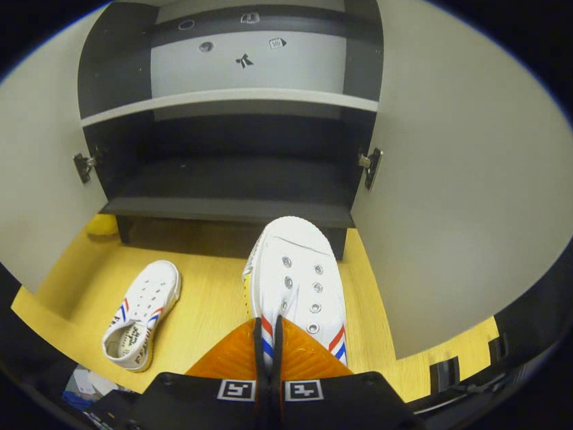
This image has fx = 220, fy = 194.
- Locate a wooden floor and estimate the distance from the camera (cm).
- (x=200, y=307), 29.2 cm
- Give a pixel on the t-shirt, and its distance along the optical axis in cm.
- This photo doesn't show any t-shirt.
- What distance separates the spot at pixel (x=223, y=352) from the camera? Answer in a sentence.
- The spot at pixel (x=223, y=352) has a depth from the camera of 8.8 cm.
